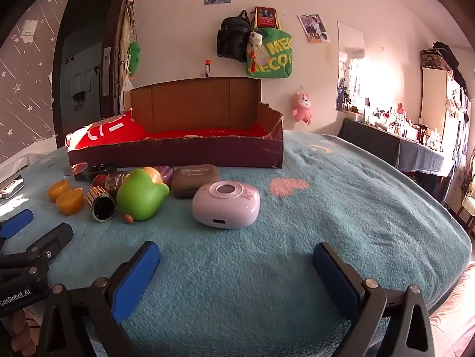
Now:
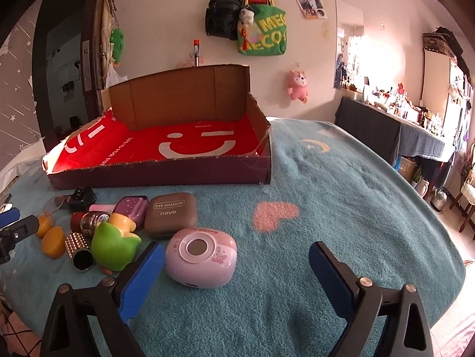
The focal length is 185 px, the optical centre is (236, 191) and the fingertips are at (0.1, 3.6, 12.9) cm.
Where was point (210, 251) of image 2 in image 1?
[238, 191]
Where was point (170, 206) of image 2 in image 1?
[197, 171]
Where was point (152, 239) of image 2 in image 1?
[176, 198]
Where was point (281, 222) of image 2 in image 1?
[295, 190]
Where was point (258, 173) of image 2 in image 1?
[272, 157]
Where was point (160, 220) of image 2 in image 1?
[187, 180]
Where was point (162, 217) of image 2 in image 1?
[190, 178]
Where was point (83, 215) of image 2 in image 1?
[107, 175]
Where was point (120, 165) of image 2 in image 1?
[149, 141]
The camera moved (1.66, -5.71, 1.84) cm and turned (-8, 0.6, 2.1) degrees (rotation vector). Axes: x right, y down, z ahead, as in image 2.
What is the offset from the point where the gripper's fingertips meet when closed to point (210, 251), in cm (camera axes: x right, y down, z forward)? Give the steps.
Same point in image 1: (238, 191)
Lens distortion: small
With the camera's turn undone = (238, 191) rotated by (8, -0.6, -2.1) degrees = (236, 165)
Parallax in y = 165 − 251 = -86 px
Pixels from centre = 165 − 191 = -26 px
Depth = (focal length × move down − pixels from centre × move ahead) / parallax = (185 × (-5.71) − (-26) × 1.84) / (-86) = (-1056.35 − (-47.84)) / (-86) = -1008.51 / (-86) = 11.7 cm
Right of the camera ≈ -1.7 cm
Down from the camera ≈ 4.0 cm
From the fingertips = (right, down, depth) − fingertips = (-1.7, 4.0, 11.7) − (0.1, 3.6, 12.9) = (-1.8, 0.4, -1.2) cm
Between the fingers? yes
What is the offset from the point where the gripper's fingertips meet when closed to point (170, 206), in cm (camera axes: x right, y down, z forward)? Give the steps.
Same point in image 1: (197, 171)
Lens distortion: small
With the camera's turn undone = (197, 171) rotated by (8, -0.6, -2.1) degrees = (193, 146)
Parallax in y = 146 − 206 = -60 px
Pixels from centre = 146 − 191 = -45 px
Depth = (focal length × move down − pixels from centre × move ahead) / parallax = (185 × (-5.71) − (-45) × 1.84) / (-60) = (-1056.35 − (-82.8)) / (-60) = -973.55 / (-60) = 16.2 cm
Right of the camera ≈ -6.1 cm
Down from the camera ≈ 1.4 cm
From the fingertips = (right, down, depth) − fingertips = (-6.1, 1.4, 16.2) − (0.1, 3.6, 12.9) = (-6.2, -2.2, 3.3) cm
Between the fingers? no
